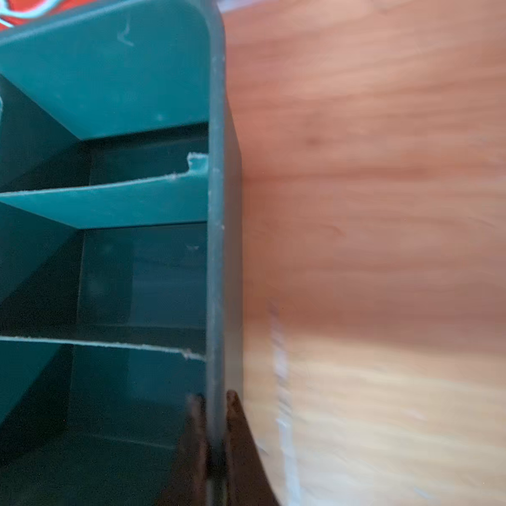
how much to nudge the hand left or right for the green divided tray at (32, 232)
Use a full sentence.
The lateral shift required before the jaws line up with the green divided tray is 3.8 in left.
To point my fingers straight at the green divided tray, up or down in my image? Use a full sentence.
Pointing the TCP at the green divided tray means moving it in the image up.
Would the gripper still be short of the green divided tray after advancing 2 in in the direction it points?
yes
